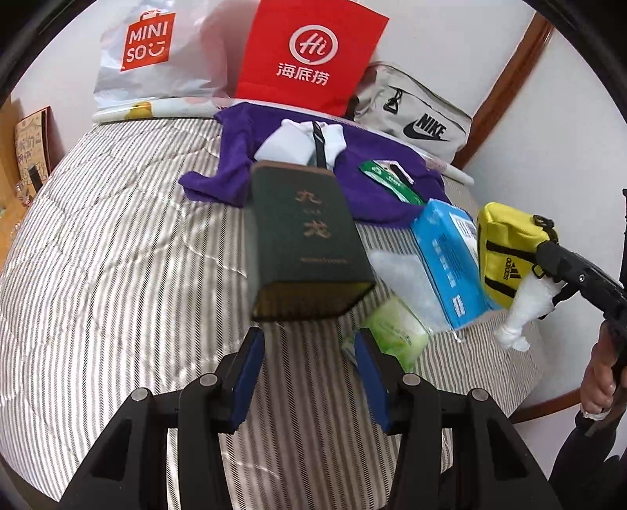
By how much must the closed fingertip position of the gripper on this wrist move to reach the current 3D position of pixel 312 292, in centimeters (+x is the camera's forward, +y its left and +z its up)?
(2.1, -0.2, 2.2)

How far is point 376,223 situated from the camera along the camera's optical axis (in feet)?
0.957

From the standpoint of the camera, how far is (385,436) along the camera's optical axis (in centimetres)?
15.8

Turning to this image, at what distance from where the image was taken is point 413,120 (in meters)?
0.415

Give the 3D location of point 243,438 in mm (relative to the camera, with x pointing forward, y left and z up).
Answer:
(130, 44, -111)

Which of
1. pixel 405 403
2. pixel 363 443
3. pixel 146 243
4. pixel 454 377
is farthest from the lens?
pixel 454 377

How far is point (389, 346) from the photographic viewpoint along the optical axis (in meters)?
0.176

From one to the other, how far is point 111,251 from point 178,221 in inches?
2.90

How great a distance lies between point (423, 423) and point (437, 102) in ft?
2.053

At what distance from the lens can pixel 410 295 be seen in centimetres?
24.8

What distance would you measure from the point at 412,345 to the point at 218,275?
0.170m

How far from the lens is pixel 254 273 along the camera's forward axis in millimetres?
148

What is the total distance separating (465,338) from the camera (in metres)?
0.245

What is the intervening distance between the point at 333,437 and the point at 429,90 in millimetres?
642

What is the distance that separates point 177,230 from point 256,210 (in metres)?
0.094

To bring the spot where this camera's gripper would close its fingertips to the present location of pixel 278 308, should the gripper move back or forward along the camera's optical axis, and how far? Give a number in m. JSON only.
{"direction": "forward", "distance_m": 0.032}

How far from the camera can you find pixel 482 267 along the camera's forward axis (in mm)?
162

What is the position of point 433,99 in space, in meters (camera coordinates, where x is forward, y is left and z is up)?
(0.396, -0.289, 0.404)

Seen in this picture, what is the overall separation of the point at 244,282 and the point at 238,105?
0.939 feet

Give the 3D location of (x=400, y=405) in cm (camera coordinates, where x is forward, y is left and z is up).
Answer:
(7.0, -3.1, -4.5)

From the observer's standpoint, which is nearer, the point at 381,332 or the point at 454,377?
the point at 381,332

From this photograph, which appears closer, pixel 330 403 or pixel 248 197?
pixel 330 403

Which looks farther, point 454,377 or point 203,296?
point 454,377

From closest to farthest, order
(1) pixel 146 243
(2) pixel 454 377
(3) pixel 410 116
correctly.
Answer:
1. (1) pixel 146 243
2. (2) pixel 454 377
3. (3) pixel 410 116

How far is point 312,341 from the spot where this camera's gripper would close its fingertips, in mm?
58

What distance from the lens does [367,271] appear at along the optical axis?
0.518 ft

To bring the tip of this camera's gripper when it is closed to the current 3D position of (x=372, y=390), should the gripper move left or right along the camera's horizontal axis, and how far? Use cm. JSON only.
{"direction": "right", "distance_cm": 2.5}
